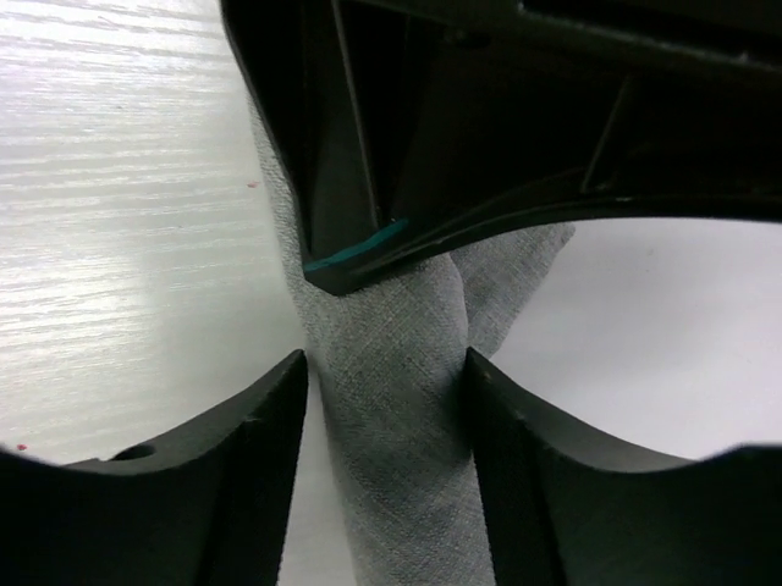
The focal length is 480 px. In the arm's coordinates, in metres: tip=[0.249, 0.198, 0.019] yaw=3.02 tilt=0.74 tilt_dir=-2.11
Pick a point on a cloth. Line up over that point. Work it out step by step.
Cloth: at (389, 342)
Spot straight below the gripper: (382, 360)
Error right in the image: about -0.005 m
Error up in the image: about 0.013 m
Image right, in the arm's axes = (cos(yaw), sin(yaw)) = (cos(3.02), sin(3.02)) = (-0.993, 0.121)
Image up, in the arm's axes = (-sin(yaw), cos(yaw)) = (-0.121, -0.993)
Move = error right * image right + error up * image up = -0.005 * (-0.993, 0.121) + 0.013 * (-0.121, -0.993) = (0.003, -0.014) m
Target = tip + move = (0.249, 0.198) + (0.003, -0.014) = (0.252, 0.184) m
Distance to move = sqrt(0.003^2 + (-0.014)^2) = 0.014 m
Already lined up (within 0.02 m)? 0.014 < 0.02, so yes
